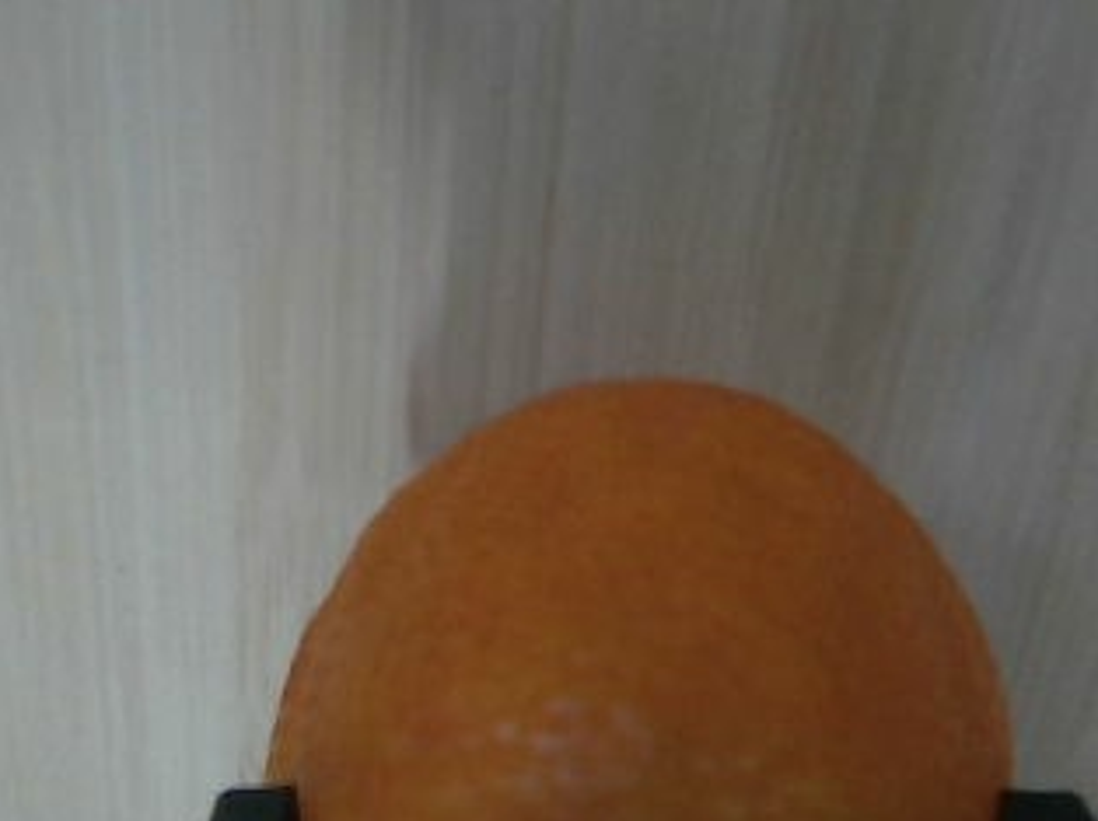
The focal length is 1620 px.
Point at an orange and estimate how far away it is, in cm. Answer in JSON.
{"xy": [638, 749], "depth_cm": 13.0}
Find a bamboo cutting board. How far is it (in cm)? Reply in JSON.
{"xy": [103, 33], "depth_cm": 18.6}
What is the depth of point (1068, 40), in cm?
17.8
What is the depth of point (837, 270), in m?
0.193
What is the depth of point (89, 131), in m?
0.192
